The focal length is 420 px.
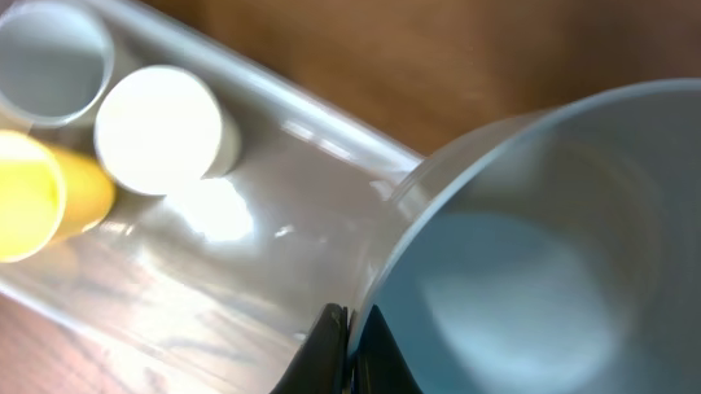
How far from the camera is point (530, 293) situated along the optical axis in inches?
5.32

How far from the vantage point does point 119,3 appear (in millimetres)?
339

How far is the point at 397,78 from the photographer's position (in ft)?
1.143

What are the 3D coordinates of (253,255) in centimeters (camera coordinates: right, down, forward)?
(-8.1, 4.9, 35.2)

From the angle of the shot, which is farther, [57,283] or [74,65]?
[57,283]

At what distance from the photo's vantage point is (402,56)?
348mm

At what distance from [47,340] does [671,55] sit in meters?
0.580

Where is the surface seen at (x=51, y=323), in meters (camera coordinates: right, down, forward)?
(-0.250, 0.105, 0.349)

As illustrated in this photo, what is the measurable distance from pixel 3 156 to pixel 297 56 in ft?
0.707

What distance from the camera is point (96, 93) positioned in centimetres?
27.9

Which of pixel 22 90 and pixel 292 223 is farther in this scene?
pixel 292 223

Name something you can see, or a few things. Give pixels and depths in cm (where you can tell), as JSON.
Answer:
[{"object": "clear container", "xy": [272, 243]}, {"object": "grey bowl", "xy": [557, 263], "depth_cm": 13.4}]

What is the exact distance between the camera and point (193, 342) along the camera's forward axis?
1.158 feet

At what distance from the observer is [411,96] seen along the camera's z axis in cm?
35.0

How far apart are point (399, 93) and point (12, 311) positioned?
1.216 feet

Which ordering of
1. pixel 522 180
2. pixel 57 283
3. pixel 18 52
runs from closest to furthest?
pixel 522 180 → pixel 18 52 → pixel 57 283

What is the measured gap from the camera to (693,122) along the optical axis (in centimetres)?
9.9

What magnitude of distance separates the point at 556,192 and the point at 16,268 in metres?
0.410
